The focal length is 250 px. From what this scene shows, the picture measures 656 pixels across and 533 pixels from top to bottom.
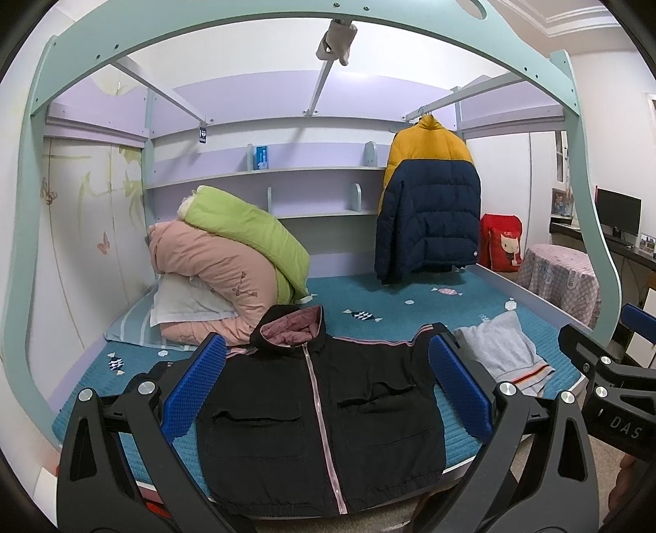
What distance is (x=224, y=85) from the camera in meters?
1.040

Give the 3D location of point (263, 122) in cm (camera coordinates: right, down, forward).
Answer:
(-35.8, -76.7, 116.8)

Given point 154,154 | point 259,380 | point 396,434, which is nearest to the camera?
point 396,434

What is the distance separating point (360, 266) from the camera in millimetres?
1467

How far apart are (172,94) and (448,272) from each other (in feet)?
5.565

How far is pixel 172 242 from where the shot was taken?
81.2 centimetres

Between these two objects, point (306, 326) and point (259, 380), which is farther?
point (306, 326)

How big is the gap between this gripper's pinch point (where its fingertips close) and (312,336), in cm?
71.6

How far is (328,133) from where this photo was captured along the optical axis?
1.224 m

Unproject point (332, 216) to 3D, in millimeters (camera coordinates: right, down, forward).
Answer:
(17, -262, 1353)

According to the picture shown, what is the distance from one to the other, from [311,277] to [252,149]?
79.3 centimetres

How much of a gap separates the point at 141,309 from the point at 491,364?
140.9cm

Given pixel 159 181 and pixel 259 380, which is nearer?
pixel 259 380

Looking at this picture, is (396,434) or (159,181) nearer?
(396,434)

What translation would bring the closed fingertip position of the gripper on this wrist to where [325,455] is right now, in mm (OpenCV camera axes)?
(-9, 362, 280)

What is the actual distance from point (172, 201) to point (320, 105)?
1.006 m

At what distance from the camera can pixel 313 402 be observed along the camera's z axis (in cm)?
54.9

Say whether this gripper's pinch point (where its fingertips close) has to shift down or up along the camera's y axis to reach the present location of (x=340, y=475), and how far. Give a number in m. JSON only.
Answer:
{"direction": "down", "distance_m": 0.379}

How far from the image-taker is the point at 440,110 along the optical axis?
118.4 cm

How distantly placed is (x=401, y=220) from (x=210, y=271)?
0.813 meters

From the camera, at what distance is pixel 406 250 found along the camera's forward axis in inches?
42.82

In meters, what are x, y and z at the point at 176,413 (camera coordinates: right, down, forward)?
(-0.053, 0.052, 0.064)

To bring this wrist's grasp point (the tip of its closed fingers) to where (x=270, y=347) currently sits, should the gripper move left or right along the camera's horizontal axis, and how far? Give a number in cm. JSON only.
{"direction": "left", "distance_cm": 17.7}

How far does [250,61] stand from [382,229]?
1.202 meters

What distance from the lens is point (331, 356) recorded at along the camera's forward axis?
0.716 meters

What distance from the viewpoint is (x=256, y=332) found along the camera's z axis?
2.327ft

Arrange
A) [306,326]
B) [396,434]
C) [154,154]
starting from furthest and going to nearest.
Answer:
[154,154]
[306,326]
[396,434]
